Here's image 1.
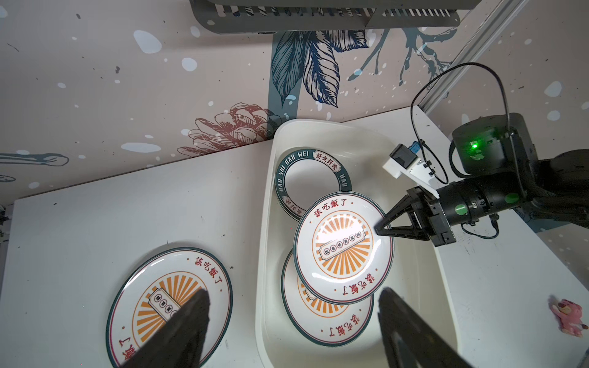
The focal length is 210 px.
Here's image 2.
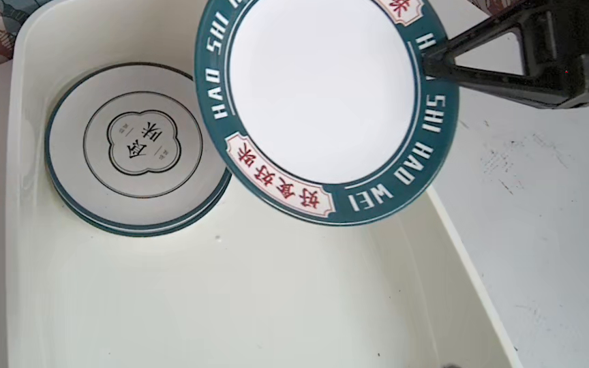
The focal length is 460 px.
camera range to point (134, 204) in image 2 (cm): 40.2
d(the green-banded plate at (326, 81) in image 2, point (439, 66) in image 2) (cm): 7.5
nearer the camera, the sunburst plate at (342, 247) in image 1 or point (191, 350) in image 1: point (191, 350) in image 1
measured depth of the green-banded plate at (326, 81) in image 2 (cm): 31.7
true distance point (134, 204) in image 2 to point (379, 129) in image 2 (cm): 22.1
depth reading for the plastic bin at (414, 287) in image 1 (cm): 40.7
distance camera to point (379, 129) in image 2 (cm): 32.4
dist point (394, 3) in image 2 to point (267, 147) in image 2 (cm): 13.4
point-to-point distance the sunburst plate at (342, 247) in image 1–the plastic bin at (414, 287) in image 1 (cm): 17.9
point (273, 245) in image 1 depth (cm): 41.8
